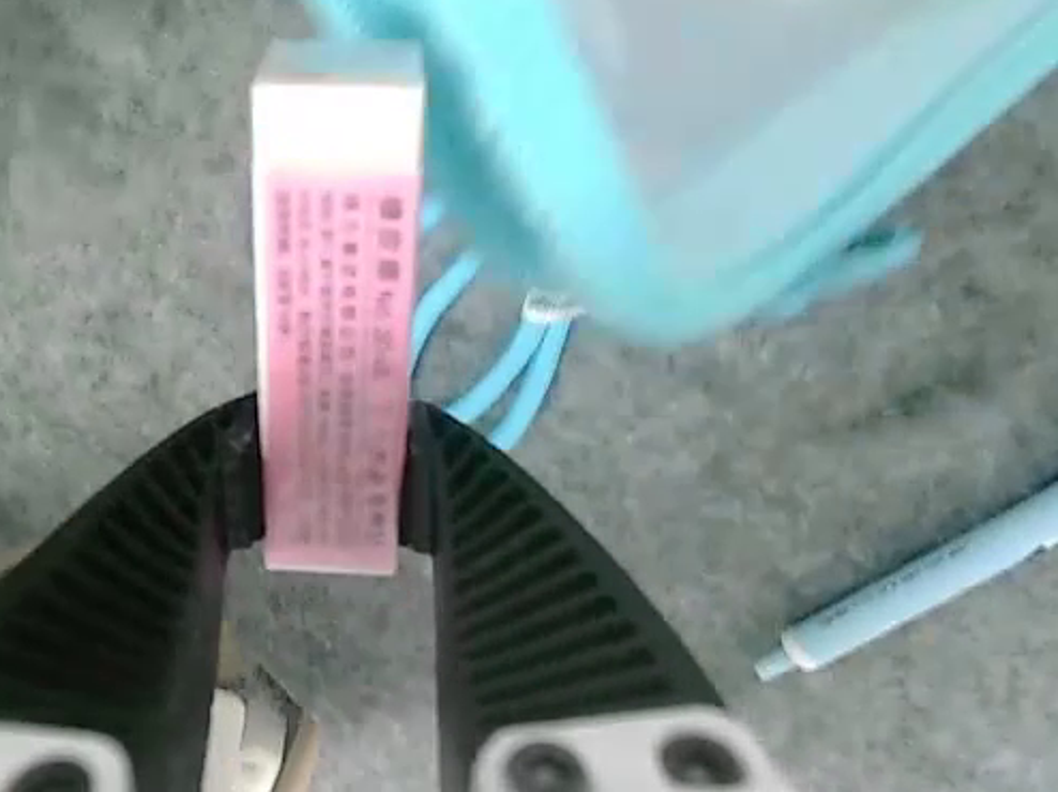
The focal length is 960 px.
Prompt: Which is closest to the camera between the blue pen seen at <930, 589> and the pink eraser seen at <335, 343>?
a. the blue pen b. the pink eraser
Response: b

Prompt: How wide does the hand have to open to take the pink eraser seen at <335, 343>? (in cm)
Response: 1.8 centimetres.

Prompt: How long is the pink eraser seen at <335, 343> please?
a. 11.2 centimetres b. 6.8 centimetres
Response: b

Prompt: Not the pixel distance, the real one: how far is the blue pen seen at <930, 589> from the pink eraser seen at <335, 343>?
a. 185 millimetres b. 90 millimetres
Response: a

